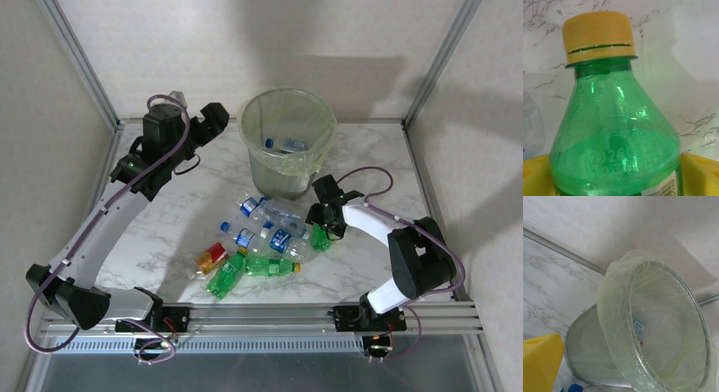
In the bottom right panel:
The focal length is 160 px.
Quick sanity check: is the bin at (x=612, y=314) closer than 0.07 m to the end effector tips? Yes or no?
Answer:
no
